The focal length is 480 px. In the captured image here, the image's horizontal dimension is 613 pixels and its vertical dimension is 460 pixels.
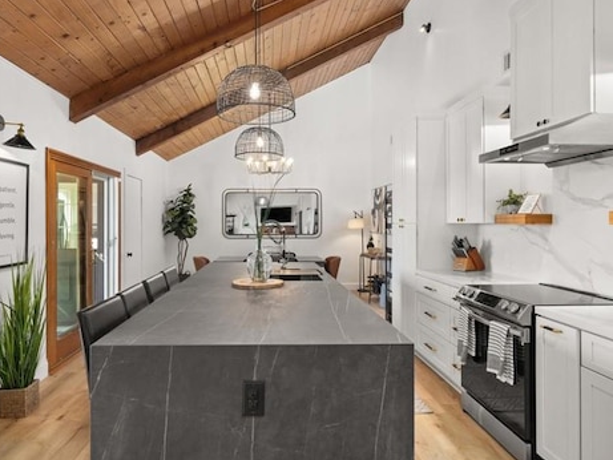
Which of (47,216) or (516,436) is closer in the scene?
(516,436)

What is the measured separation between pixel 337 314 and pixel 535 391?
1.20 m

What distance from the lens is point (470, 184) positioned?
165 inches

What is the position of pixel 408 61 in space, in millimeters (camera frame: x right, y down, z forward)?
(1358, -2244, 6429)

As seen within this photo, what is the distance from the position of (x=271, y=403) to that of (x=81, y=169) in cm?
384

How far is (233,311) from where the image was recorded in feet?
7.25

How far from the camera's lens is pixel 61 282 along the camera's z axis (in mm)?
4362

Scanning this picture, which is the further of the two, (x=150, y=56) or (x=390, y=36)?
(x=390, y=36)

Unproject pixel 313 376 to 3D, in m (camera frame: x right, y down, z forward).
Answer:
(0.02, 0.50, 1.67)

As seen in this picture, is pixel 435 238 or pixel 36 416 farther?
pixel 435 238

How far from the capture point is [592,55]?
7.88 feet

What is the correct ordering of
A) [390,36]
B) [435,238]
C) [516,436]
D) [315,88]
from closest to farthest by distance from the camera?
[516,436], [435,238], [390,36], [315,88]

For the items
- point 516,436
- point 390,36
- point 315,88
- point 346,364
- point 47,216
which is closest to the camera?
point 346,364

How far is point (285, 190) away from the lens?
8.82m

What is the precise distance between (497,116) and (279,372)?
3.01 m

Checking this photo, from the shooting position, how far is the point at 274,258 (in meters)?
6.05

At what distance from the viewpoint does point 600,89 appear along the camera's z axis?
239 cm

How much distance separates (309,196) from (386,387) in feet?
23.8

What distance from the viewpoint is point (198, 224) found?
874 cm

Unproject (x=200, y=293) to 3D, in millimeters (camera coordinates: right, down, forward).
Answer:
(-612, 361, 2751)

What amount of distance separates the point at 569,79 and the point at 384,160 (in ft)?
17.5

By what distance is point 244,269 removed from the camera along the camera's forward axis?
13.4ft

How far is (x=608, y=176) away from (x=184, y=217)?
662cm
